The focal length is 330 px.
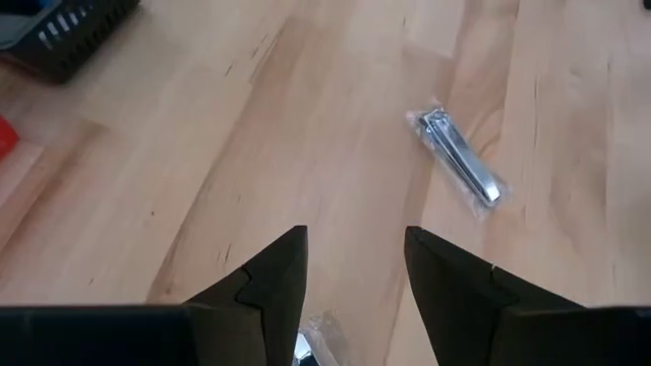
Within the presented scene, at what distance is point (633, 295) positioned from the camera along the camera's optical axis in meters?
0.230

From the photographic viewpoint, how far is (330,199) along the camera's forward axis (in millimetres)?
214

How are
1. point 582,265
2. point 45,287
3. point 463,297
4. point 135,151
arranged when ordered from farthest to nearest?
1. point 582,265
2. point 135,151
3. point 45,287
4. point 463,297

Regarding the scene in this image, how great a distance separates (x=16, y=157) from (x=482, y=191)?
293 millimetres

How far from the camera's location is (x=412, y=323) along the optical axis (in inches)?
7.81

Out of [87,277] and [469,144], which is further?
[469,144]

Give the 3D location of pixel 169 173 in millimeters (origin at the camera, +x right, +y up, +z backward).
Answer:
(-98, 8, -202)

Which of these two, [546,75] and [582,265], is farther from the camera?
[546,75]

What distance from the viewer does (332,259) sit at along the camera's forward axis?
0.663ft

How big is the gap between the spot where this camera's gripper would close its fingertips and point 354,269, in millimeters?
99

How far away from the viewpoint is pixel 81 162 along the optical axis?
7.67 inches

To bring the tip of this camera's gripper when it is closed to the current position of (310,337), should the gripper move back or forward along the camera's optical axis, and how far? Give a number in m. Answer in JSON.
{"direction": "forward", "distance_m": 0.077}

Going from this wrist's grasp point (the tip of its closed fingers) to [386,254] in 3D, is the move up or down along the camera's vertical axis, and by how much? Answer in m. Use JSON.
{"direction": "down", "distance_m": 0.024}

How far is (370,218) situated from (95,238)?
162 millimetres

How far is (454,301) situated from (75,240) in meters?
0.200

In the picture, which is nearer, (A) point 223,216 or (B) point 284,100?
(A) point 223,216

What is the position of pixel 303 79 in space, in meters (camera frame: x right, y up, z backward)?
(-0.018, 0.077, -0.239)

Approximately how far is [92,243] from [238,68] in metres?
0.143

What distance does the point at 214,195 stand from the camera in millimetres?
202

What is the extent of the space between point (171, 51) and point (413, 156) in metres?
0.185

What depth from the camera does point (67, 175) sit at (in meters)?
0.191

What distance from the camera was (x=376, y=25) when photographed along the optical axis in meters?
0.267

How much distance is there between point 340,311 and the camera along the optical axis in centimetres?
19.3

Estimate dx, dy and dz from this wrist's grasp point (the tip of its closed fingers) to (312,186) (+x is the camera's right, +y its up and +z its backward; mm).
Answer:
(-20, 19, -105)

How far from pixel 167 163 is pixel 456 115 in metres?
0.208

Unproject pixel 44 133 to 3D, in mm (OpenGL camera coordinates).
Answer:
(-171, 32, -196)

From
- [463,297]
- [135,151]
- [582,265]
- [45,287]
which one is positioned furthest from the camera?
[582,265]
